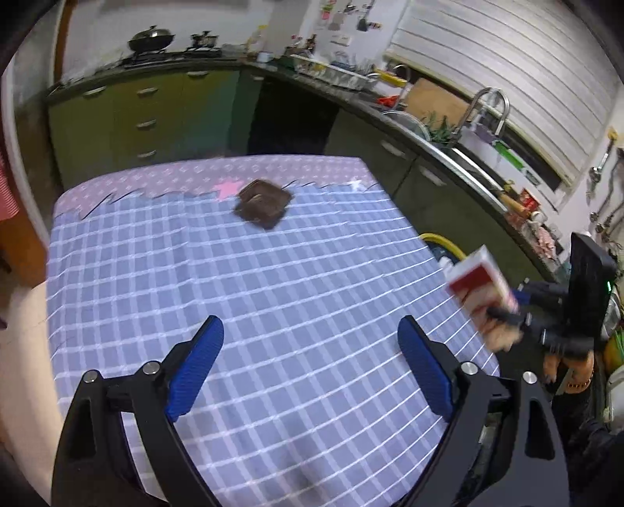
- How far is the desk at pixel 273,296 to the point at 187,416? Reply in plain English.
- Close to 161 mm.
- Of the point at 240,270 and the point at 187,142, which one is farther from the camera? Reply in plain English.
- Looks like the point at 187,142.
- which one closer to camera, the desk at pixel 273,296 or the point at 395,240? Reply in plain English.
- Going with the desk at pixel 273,296.
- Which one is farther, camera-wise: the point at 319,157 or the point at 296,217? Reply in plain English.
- The point at 319,157 is the farther one.
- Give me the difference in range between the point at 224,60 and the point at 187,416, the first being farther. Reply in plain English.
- About 921 mm further away.
